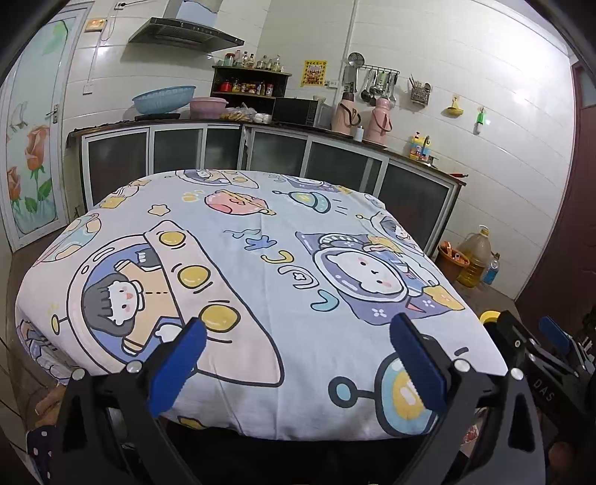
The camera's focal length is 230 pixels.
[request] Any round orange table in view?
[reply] No.
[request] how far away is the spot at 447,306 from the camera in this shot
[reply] 33.2 centimetres.
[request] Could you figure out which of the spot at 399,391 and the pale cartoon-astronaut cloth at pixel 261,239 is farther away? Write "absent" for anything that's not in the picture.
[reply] The pale cartoon-astronaut cloth at pixel 261,239.
